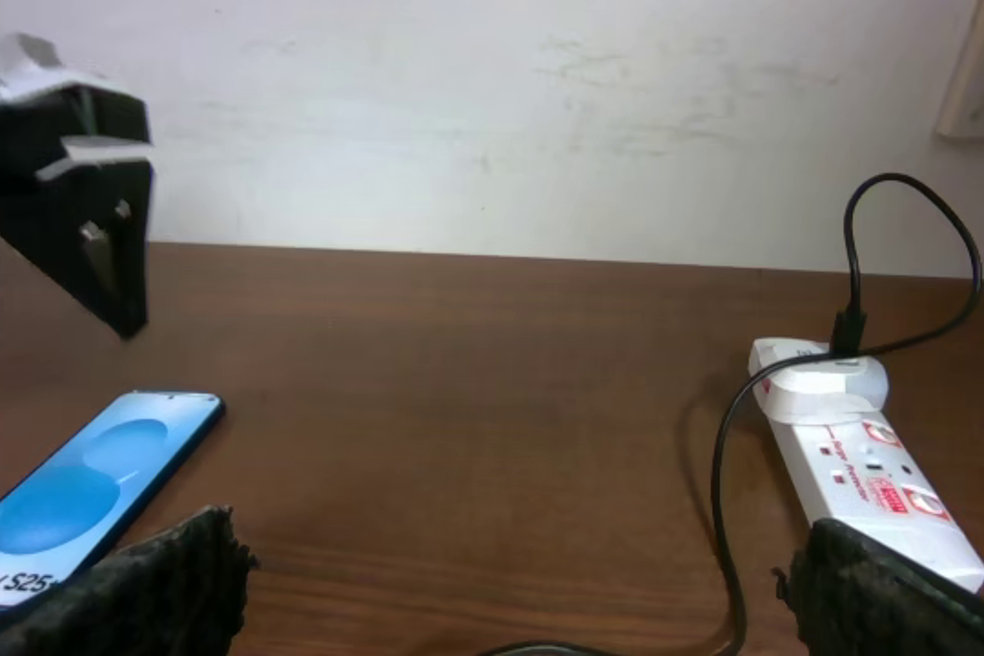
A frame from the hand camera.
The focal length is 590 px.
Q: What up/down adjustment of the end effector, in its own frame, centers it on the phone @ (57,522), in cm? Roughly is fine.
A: In the end effector's frame, the vertical correction needed to align with the phone @ (57,522) is 14 cm down.
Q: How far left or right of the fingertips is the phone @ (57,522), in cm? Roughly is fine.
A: The arm's lateral step to align the jaws with the phone @ (57,522) is 24 cm left.
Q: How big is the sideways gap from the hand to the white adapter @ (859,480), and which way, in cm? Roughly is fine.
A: Lining my fingers up with the white adapter @ (859,480) takes a sideways move of 17 cm right.
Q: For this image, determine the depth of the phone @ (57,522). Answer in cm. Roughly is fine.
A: The depth at the phone @ (57,522) is 30 cm.
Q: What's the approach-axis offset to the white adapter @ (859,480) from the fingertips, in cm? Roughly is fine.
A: Counting only the direction the gripper points, the white adapter @ (859,480) is ahead of the jaw tips by 18 cm.
